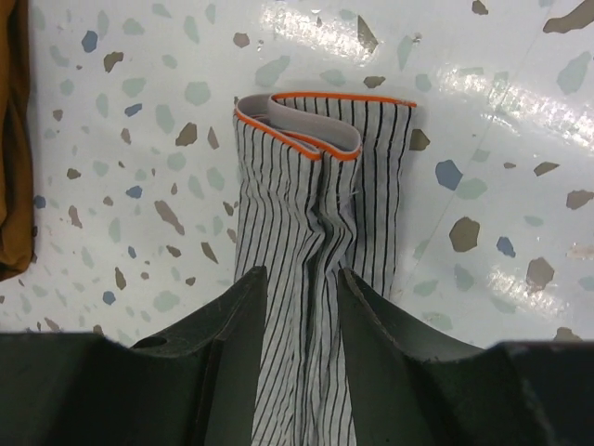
**How far from the camera would you say the surface at x=153, y=327 is?
A. 54 cm
B. 16 cm
C. 30 cm**
C. 30 cm

**Check whether the distance from the camera to the surface at x=354, y=317 exceeds 7 cm.
A. Yes
B. No**
A. Yes

**Checking: how far is the surface at x=58, y=254 from my camera right now?
A. 31 cm
B. 20 cm**
A. 31 cm

**Say the depth of the surface at x=552, y=51.
A. 16 cm
B. 28 cm
C. 50 cm
D. 9 cm**
A. 16 cm

**is the surface at x=251, y=384 further away than 20 cm from cam
A. Yes
B. No**
B. No

